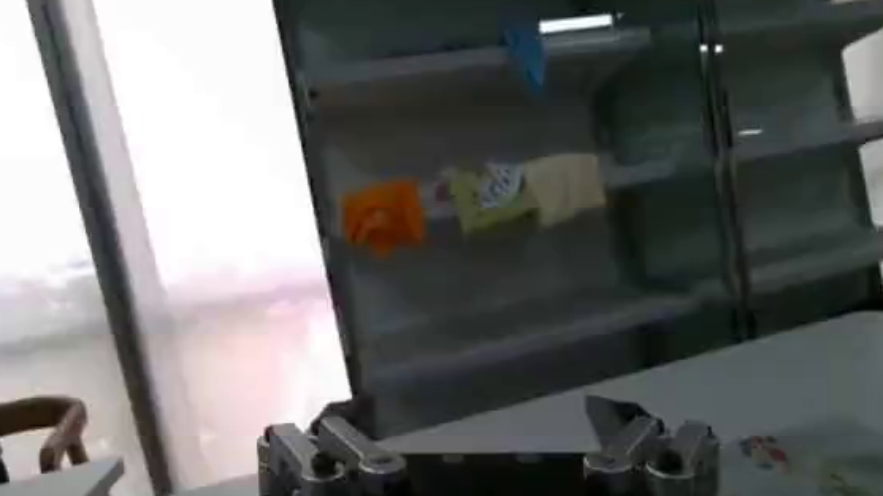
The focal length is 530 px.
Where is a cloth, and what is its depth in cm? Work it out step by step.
Position in the image: (381, 209)
Edge pixels: (345, 231), (422, 207)
Apparent size = √((422 − 345)² + (231 − 207)²) = 81 px
True size ≈ 18.3 cm
Depth = focal length × true size / apparent size = 530 × 18.3 / 81 = 119.7 cm
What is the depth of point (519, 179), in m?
1.253
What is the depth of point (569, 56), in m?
1.314
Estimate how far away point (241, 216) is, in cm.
168.3
